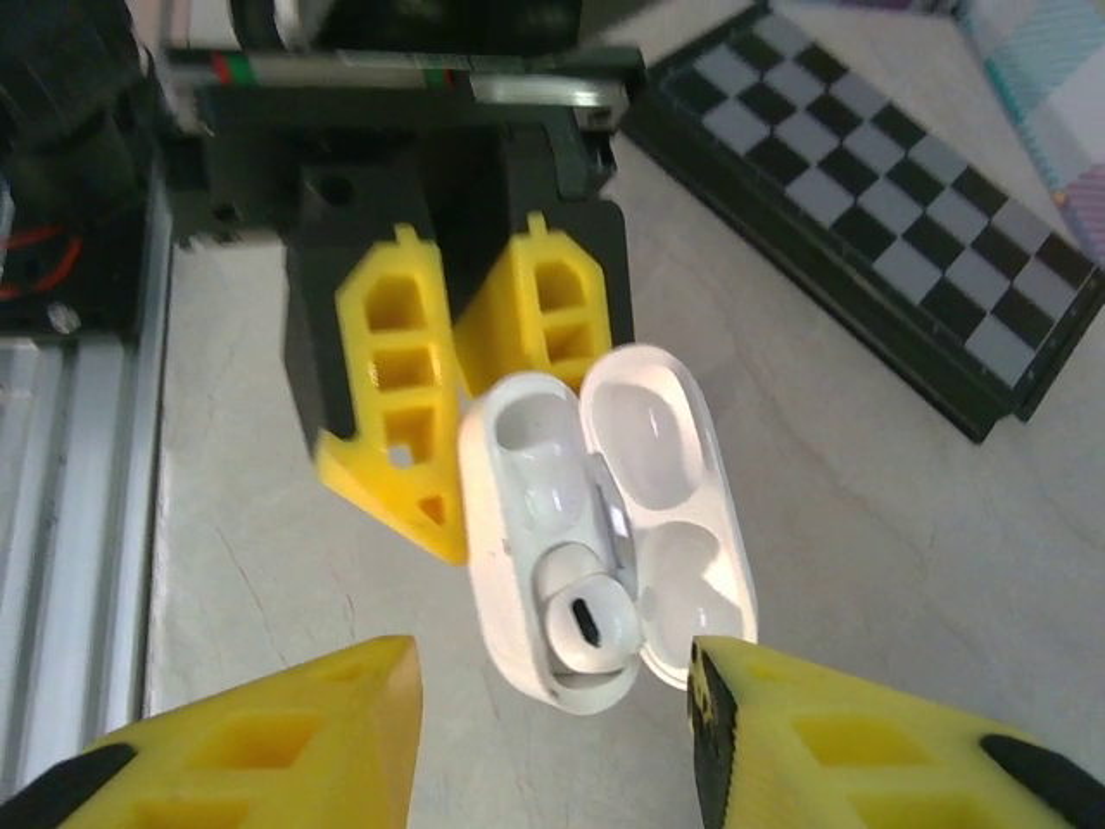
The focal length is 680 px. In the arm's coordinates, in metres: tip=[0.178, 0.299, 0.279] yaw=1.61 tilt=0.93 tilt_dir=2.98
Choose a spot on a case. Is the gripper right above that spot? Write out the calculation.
Case: at (537, 520)
Spot straight below the gripper: (525, 683)
Offset right in the image ≈ 0.001 m
Offset up in the image ≈ 0.026 m
Image right, in the arm's axes = (cos(yaw), sin(yaw)) = (cos(1.61), sin(1.61)) = (-0.039, 0.999)
Image up, in the arm's axes = (-sin(yaw), cos(yaw)) = (-0.999, -0.039)
Move = offset right * image right + offset up * image up = 0.001 * (-0.039, 0.999) + 0.026 * (-0.999, -0.039) = (-0.026, 0.000) m
Target = tip + move = (0.178, 0.299) + (-0.026, 0.000) = (0.152, 0.299) m
Length of the move = sqrt((-0.026)^2 + 0.000^2) = 0.026 m
Lined up (within 0.02 m)? 0.026 >= 0.02, so no
